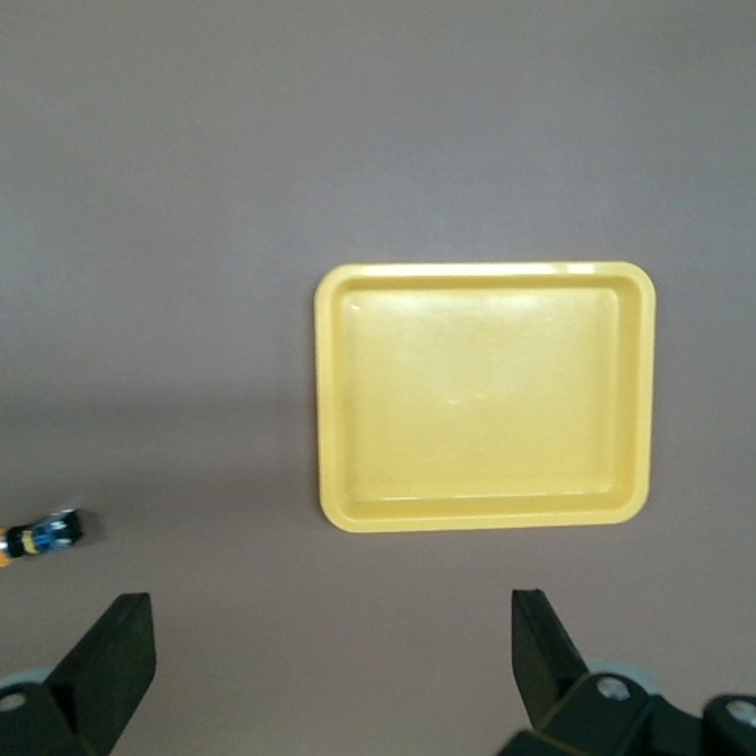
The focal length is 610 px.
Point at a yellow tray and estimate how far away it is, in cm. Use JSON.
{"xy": [484, 394], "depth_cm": 62.6}
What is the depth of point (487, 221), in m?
0.603
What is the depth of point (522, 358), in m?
0.623
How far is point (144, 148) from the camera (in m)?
0.579
